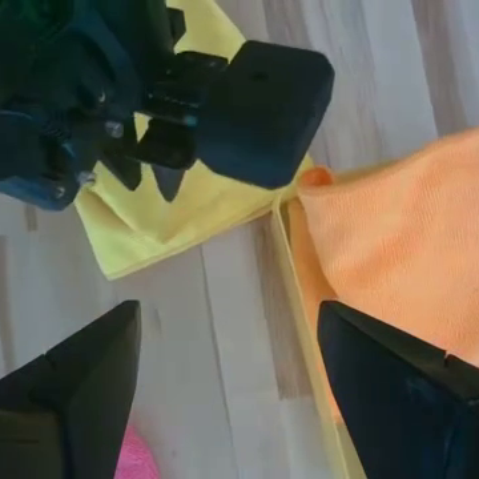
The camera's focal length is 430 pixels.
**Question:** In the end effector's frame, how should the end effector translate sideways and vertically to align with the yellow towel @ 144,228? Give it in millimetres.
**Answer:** The in-plane displacement from the gripper axis to the yellow towel @ 144,228 amounts to 46 millimetres left and 53 millimetres down.

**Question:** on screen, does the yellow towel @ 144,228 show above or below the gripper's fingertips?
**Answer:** The yellow towel @ 144,228 appears above the gripper's fingertips in the frame.

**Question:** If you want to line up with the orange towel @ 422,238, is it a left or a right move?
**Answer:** Right, that's it.

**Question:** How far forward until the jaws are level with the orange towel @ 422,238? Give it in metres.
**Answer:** Still 0.174 metres.

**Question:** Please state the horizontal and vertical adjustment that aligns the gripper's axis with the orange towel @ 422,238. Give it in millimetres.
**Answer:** Move the gripper 145 millimetres right and 43 millimetres down.

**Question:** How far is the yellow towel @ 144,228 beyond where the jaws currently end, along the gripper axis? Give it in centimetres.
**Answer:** 22.2 centimetres.

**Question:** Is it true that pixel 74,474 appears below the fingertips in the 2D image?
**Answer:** Yes.

